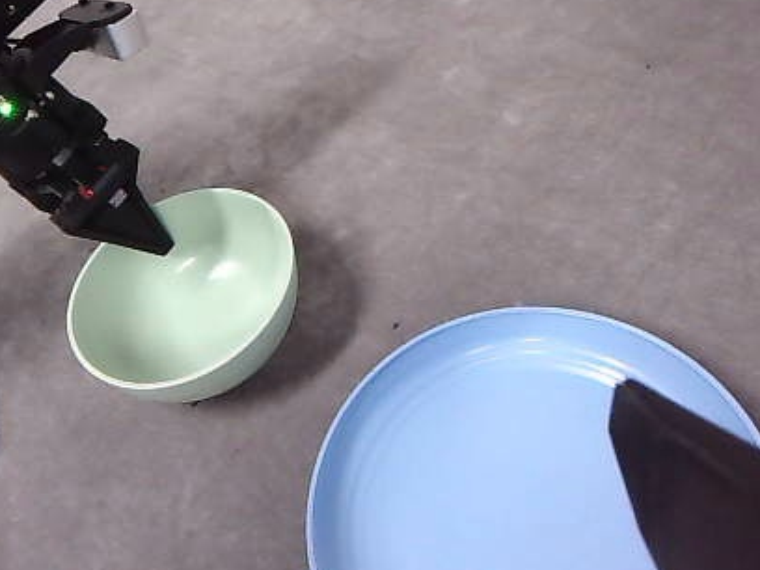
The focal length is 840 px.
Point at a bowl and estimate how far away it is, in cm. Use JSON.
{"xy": [177, 326], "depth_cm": 51.0}
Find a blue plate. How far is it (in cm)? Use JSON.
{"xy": [470, 522], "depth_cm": 38.4}
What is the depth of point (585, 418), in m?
0.40
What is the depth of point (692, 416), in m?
0.11
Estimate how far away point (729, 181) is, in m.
0.47
